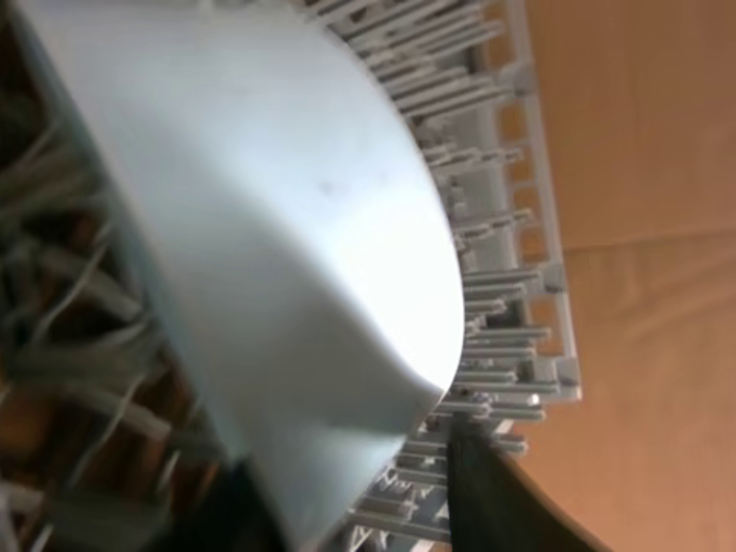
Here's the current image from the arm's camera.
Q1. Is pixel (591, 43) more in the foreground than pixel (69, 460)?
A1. No.

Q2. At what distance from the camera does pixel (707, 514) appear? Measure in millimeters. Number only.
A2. 534

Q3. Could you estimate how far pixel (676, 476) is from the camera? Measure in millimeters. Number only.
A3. 542

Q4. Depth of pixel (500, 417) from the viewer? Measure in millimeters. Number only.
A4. 483

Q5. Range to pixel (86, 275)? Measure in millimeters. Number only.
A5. 196

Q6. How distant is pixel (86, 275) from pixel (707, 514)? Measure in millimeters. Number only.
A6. 637

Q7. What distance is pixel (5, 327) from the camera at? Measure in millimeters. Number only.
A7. 173

